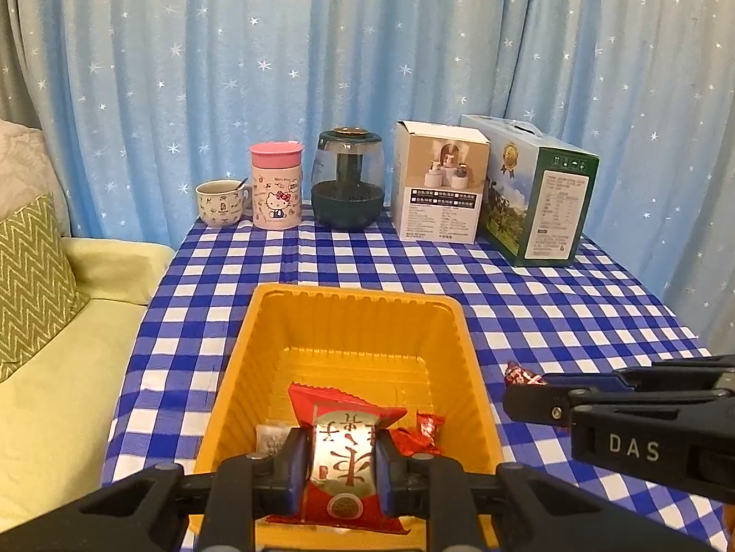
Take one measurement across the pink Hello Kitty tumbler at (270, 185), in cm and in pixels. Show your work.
Real size ≈ 8.1 cm
Opposite edges: (251, 185), (300, 185)
Size in the image = 300 - 251 = 49 px
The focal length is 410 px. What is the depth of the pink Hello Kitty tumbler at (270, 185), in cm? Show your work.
Depth = focal length * real size / size in the image = 410 * 8.1 / 49 = 67.8 cm
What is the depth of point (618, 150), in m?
0.751
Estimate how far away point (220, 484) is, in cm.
8.5
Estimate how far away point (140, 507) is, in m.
0.072
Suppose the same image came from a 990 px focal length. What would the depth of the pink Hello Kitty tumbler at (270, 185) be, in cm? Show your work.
Depth = focal length * real size / size in the image = 990 * 8.1 / 49 = 163.7 cm
